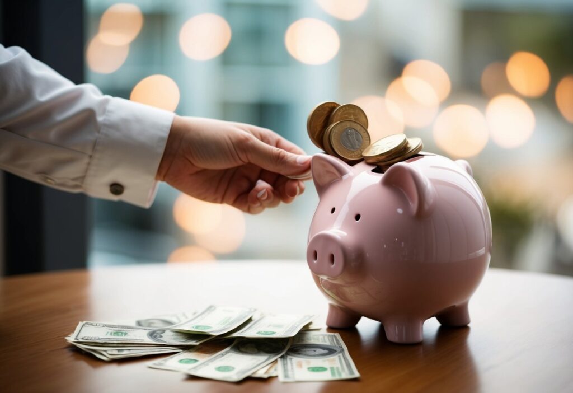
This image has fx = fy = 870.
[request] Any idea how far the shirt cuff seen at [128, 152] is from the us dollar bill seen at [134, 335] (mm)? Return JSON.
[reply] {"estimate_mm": 218}
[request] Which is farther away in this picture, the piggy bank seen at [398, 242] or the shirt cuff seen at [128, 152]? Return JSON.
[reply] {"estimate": "shirt cuff"}
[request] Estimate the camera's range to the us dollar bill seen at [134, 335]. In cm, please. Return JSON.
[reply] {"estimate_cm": 66}
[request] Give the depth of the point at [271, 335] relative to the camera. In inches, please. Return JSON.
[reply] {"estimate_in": 25}
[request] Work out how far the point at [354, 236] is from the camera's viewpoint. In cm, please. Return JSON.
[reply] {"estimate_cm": 64}
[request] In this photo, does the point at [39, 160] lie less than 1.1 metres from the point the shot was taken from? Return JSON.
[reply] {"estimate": true}
